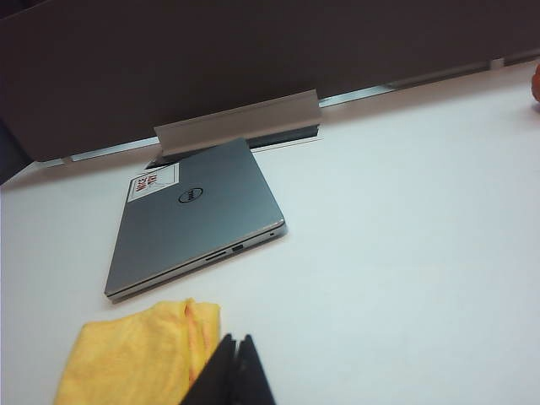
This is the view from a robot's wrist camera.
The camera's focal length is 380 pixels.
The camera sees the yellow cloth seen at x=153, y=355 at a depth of 35.0 centimeters.
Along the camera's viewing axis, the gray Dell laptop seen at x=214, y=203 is 54.7 centimeters out.
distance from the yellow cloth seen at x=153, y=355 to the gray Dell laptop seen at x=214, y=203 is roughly 24.1 centimeters
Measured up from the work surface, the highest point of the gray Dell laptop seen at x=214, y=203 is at 2.1 centimeters.
